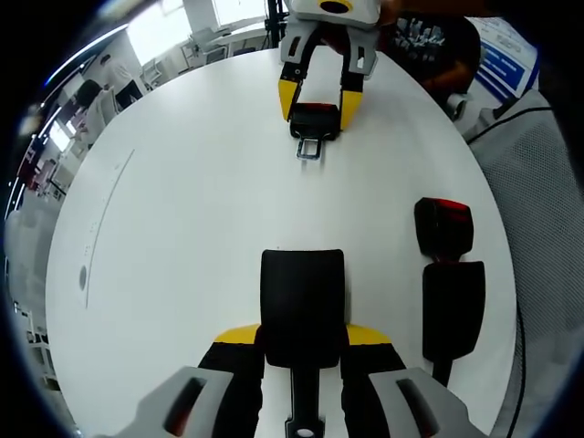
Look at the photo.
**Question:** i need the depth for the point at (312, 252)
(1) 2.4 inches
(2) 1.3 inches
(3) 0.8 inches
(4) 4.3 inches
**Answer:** 4

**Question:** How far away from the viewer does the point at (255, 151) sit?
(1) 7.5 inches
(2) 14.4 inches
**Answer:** 1

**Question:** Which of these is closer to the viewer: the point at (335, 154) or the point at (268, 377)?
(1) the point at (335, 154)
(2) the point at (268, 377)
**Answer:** 2

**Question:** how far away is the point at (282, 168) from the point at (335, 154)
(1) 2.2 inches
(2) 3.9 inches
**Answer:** 1

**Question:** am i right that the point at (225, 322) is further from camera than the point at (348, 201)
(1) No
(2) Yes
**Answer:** 1

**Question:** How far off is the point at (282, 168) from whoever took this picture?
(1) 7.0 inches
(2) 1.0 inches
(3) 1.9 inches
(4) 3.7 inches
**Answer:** 1

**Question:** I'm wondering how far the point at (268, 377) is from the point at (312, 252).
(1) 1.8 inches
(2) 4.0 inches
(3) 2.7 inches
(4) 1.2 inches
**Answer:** 2

